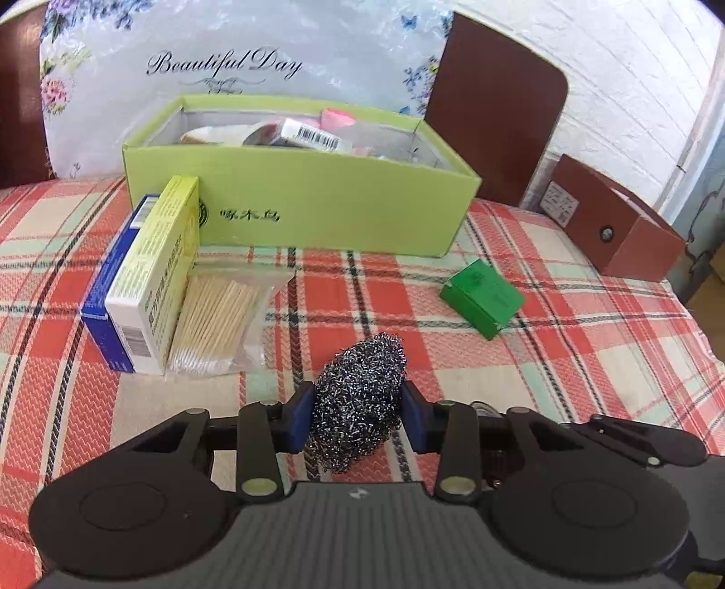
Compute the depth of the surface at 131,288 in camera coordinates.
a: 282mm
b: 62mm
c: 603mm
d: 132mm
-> d
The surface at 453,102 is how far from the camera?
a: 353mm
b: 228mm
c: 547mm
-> a
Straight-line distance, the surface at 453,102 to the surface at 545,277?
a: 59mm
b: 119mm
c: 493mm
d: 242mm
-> d
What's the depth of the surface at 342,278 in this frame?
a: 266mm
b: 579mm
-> a
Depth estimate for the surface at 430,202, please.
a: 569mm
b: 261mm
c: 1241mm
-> b
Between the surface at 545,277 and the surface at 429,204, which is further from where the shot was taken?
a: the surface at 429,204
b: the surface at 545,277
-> b
